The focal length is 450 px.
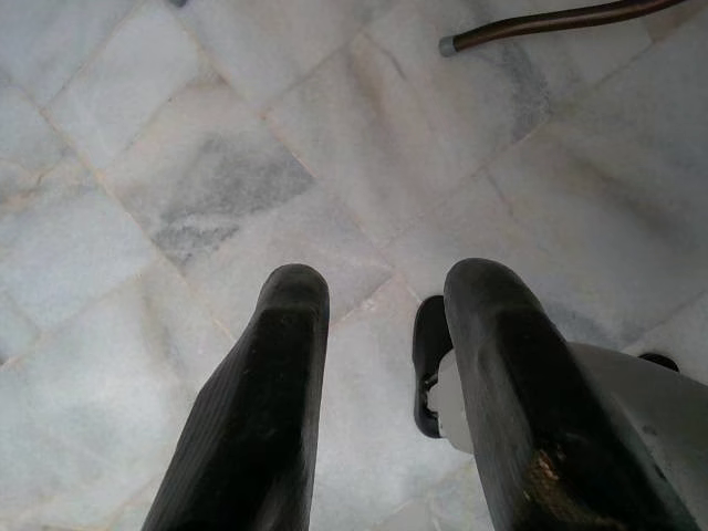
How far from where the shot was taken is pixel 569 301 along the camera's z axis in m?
0.616

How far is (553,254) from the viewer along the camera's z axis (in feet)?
2.031

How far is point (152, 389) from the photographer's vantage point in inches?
25.94

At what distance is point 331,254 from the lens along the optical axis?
640mm

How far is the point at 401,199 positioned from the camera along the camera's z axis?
635 millimetres

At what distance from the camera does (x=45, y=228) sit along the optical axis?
673mm

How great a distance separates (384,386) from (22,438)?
1.797ft

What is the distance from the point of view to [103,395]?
2.179 feet

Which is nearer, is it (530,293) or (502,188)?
(530,293)

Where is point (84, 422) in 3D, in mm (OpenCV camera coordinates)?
(-402, 243, 667)

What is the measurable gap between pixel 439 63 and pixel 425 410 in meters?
0.482

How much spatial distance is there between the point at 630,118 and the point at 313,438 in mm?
705

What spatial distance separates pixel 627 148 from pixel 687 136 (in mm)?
80

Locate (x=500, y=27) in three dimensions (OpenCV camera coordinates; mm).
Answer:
(196, -311, 602)

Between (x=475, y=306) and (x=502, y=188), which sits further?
(x=502, y=188)

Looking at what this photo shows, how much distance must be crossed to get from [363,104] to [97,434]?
2.042 feet

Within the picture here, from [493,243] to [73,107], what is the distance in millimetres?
647

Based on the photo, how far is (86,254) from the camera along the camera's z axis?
2.188 feet

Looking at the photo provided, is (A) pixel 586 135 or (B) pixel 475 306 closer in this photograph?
(B) pixel 475 306

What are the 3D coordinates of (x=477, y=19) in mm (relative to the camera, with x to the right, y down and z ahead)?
(173, -337, 632)

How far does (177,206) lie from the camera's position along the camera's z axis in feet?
2.153
